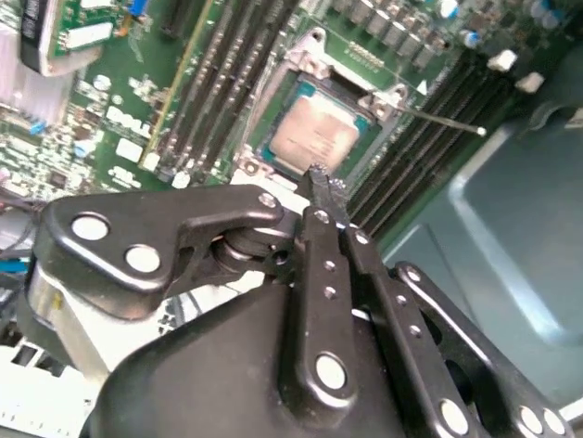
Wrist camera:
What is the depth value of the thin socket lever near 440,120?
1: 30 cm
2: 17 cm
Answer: 2
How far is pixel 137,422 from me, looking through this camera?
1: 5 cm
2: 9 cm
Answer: 1
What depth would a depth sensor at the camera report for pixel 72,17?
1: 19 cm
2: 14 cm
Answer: 2
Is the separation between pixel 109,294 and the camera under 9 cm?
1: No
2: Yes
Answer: 2
